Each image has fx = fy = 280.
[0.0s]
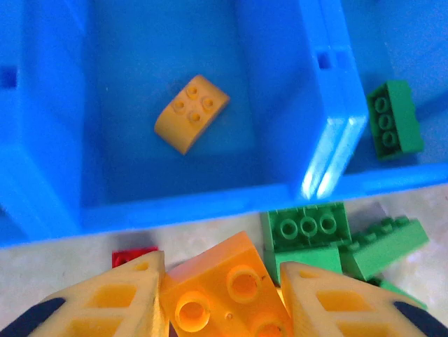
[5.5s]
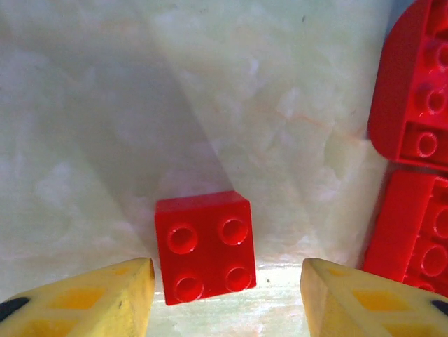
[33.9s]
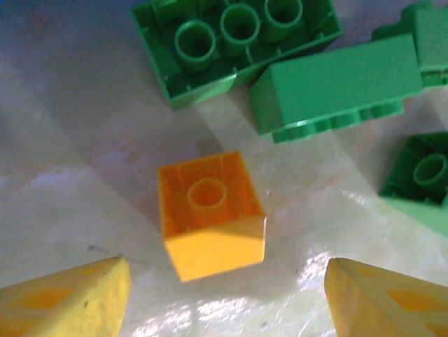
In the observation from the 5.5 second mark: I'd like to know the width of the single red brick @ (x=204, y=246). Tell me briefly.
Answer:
The width of the single red brick @ (x=204, y=246) is 3.1 cm.
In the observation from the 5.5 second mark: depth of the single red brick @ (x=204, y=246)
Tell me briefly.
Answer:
The z-distance from the camera to the single red brick @ (x=204, y=246) is 9.0 cm.
